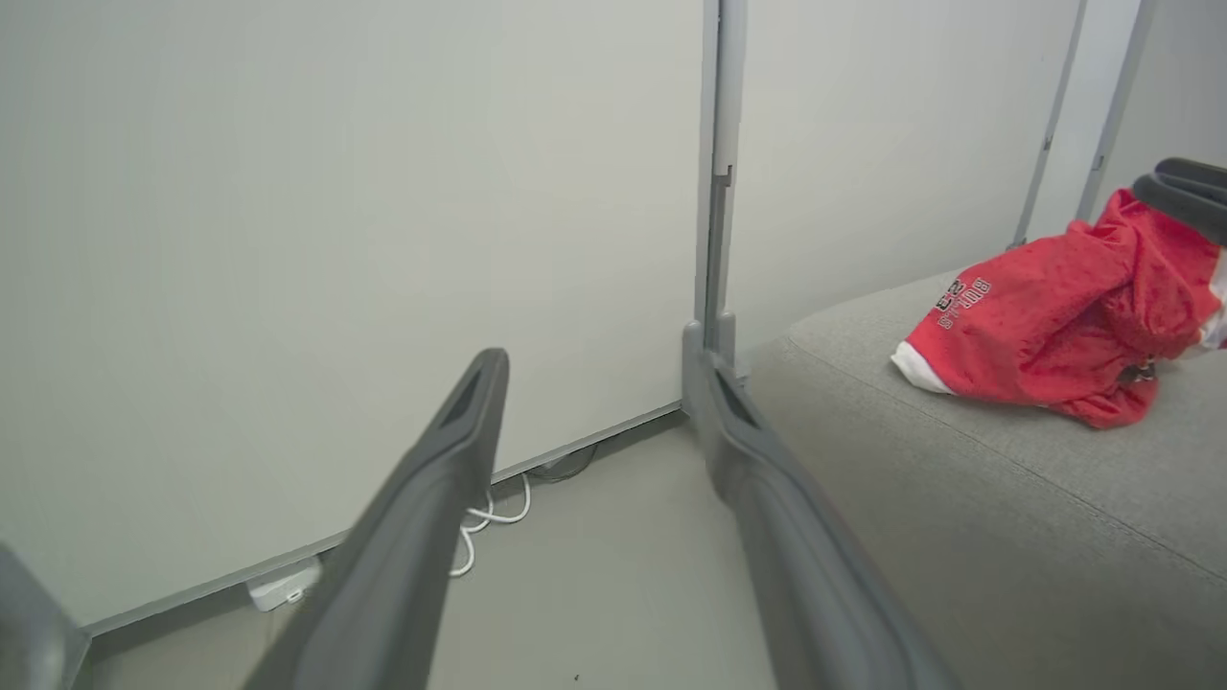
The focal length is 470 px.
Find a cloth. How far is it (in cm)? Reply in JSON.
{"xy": [1050, 327], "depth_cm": 35.5}
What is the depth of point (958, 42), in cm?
90.6
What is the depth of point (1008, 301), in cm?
39.6
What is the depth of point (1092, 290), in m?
0.34
